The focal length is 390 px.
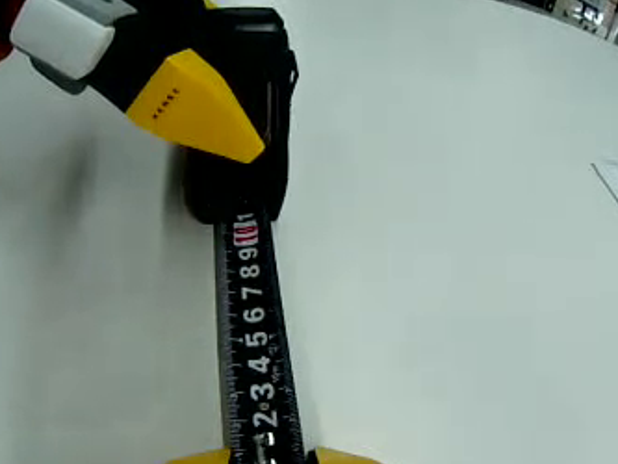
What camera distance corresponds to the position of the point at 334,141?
232mm

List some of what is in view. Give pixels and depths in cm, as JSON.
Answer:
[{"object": "case", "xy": [234, 188], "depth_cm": 16.7}]

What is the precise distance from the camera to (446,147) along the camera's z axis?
24.1cm

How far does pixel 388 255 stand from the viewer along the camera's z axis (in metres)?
0.182

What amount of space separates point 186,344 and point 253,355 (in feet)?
0.102

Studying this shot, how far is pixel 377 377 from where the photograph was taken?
0.472ft

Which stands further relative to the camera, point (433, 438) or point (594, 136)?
point (594, 136)

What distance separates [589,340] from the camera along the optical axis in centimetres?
16.0

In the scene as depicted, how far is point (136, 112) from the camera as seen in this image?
114mm

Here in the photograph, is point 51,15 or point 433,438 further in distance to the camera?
point 433,438

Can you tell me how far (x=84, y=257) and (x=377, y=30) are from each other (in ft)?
1.130

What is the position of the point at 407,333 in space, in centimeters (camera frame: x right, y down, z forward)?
(4.2, 4.2, 15.7)

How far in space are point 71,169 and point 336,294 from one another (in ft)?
0.563

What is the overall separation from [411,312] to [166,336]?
0.103 m

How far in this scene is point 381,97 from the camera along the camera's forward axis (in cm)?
27.2

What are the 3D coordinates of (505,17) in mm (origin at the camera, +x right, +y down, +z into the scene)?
(315, -342, 499)

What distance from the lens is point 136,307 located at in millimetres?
153

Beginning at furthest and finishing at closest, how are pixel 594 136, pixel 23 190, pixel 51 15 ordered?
1. pixel 594 136
2. pixel 23 190
3. pixel 51 15
